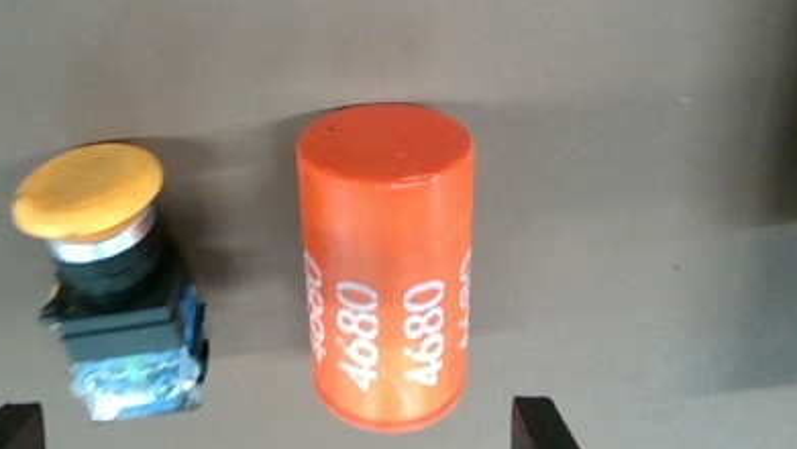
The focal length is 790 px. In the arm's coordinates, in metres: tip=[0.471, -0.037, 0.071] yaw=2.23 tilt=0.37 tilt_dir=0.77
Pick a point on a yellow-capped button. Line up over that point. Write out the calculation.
Yellow-capped button: at (113, 282)
Where the gripper would land: (285, 203)
Error right in the picture: about -0.047 m
Error up in the picture: about -0.003 m
Picture right, in the arm's axes = (cos(yaw), sin(yaw)) = (cos(2.23), sin(2.23)) = (-0.612, 0.790)
Picture up, in the arm's axes = (-sin(yaw), cos(yaw)) = (-0.790, -0.612)
Move = error right * picture right + error up * picture up = -0.047 * (-0.612, 0.790) + (-0.003) * (-0.790, -0.612) = (0.031, -0.035) m
New position = tip + move = (0.471, -0.037) + (0.031, -0.035) = (0.502, -0.072) m
Length of the move = sqrt(0.031^2 + (-0.035)^2) = 0.047 m
Already lined up (within 0.02 m)? 0.047 >= 0.02, so no
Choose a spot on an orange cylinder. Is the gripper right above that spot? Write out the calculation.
Orange cylinder: at (386, 264)
Where the gripper would land: (285, 203)
Error right in the picture: about 0.026 m
Error up in the picture: about 0.009 m (measured parallel to the ground, though from here the point appears below the landing spot)
Picture right, in the arm's axes = (cos(yaw), sin(yaw)) = (cos(2.23), sin(2.23)) = (-0.612, 0.790)
Picture up, in the arm's axes = (-sin(yaw), cos(yaw)) = (-0.790, -0.612)
Move = error right * picture right + error up * picture up = 0.026 * (-0.612, 0.790) + 0.009 * (-0.790, -0.612) = (-0.023, 0.015) m
New position = tip + move = (0.471, -0.037) + (-0.023, 0.015) = (0.448, -0.022) m
Length of the move = sqrt((-0.023)^2 + 0.015^2) = 0.027 m
Lined up (within 0.02 m)? 0.027 >= 0.02, so no
